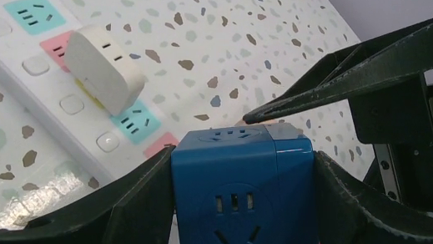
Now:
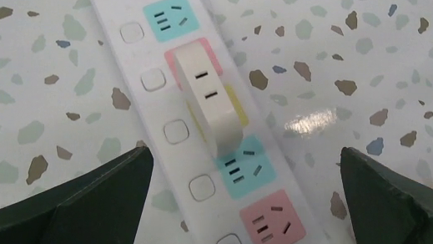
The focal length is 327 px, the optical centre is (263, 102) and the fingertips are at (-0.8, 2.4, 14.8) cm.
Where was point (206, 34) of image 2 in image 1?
[75, 28]
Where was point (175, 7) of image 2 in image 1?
[37, 5]
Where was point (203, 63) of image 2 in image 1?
[104, 38]
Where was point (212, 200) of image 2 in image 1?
[119, 149]
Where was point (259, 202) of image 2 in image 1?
[155, 143]
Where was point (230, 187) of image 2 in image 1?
[130, 137]
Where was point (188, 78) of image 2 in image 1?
[96, 47]
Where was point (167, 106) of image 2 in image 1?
[57, 86]
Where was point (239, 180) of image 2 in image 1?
[136, 131]
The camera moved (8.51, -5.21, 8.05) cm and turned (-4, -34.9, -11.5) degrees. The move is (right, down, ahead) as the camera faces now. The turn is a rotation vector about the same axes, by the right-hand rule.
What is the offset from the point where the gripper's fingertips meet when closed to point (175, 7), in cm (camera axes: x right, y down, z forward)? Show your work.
In image 1: (37, 5)
Lens distortion: small
With the camera's turn undone = (37, 5) rotated by (4, 34.9, 11.5) degrees = (283, -21)
Disparity in x = 283 - 175 = 108 px
Pixels from centre = 283 - 263 = 20 px
Depth = (focal length × move right - pixels from centre × move ahead) / disparity = (327 × 8.51 - 20 × 8.05) / 108 = (2782.77 - 161) / 108 = 2621.77 / 108 = 24.3 cm
Right of the camera = (x - centre x) × depth / focal length = (175 - 263) × 24.3 / 327 = -6.5 cm
Down from the camera = (y - centre y) × depth / focal length = (7 - 102) × 24.3 / 327 = -7.1 cm
Offset = (right, down, depth) - fingertips = (-6.5, -7.1, 24.3) - (-0.8, 2.4, 14.8) = (-5.7, -9.5, 9.5) cm
Would the fingertips close on that exact spot? no
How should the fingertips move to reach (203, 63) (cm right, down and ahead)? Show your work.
In image 1: (104, 38)
Lens distortion: small
With the camera's turn undone = (104, 38) rotated by (4, 34.9, 11.5) degrees = (330, 11)
Disparity in x = 330 - 203 = 127 px
Pixels from centre = 330 - 263 = 67 px
Depth = (focal length × move right - pixels from centre × move ahead) / disparity = (327 × 8.51 - 67 × 8.05) / 127 = (2782.77 - 539.35) / 127 = 2243.42 / 127 = 17.7 cm
Right of the camera = (x - centre x) × depth / focal length = (203 - 263) × 17.7 / 327 = -3.2 cm
Down from the camera = (y - centre y) × depth / focal length = (63 - 102) × 17.7 / 327 = -2.1 cm
Offset = (right, down, depth) - fingertips = (-3.2, -2.1, 17.7) - (-0.8, 2.4, 14.8) = (-2.4, -4.5, 2.9) cm
Would the fingertips close on that exact spot? no
